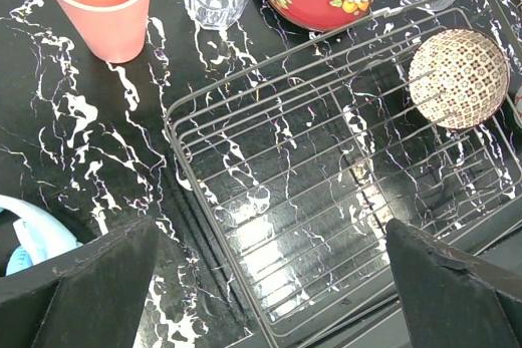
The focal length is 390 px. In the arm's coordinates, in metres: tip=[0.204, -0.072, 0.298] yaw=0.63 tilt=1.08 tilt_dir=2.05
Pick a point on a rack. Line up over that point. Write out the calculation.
Rack: pixel (218, 230)
Spot straight below the gripper: (203, 239)
Gap right in the image ~ 0.015 m
Gap up in the image ~ 0.010 m
Image right, in the arm's axes = (cos(yaw), sin(yaw)) = (cos(0.63), sin(0.63)) = (0.808, 0.589)
Image up, in the arm's axes = (-sin(yaw), cos(yaw)) = (-0.589, 0.808)
Move = gap right * image right + gap up * image up = 0.015 * (0.808, 0.589) + 0.010 * (-0.589, 0.808) = (0.006, 0.017) m
New position = tip + move = (0.204, -0.072) + (0.006, 0.017) = (0.210, -0.055) m
Distance to move = sqrt(0.006**2 + 0.017**2) = 0.018 m
Lined up before the move (within 0.02 m)? 0.018 < 0.02, so yes
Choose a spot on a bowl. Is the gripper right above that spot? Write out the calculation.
Bowl: pixel (457, 78)
Spot straight below the gripper: (203, 239)
Gap right in the image ~ 0.271 m
Gap up in the image ~ 0.185 m
Image right, in the arm's axes = (cos(yaw), sin(yaw)) = (cos(0.63), sin(0.63)) = (0.808, 0.589)
Image up, in the arm's axes = (-sin(yaw), cos(yaw)) = (-0.589, 0.808)
Move = gap right * image right + gap up * image up = 0.271 * (0.808, 0.589) + 0.185 * (-0.589, 0.808) = (0.110, 0.309) m
New position = tip + move = (0.204, -0.072) + (0.110, 0.309) = (0.314, 0.237) m
Distance to move = sqrt(0.110**2 + 0.309**2) = 0.328 m
Lined up (within 0.02 m)? 0.328 >= 0.02, so no
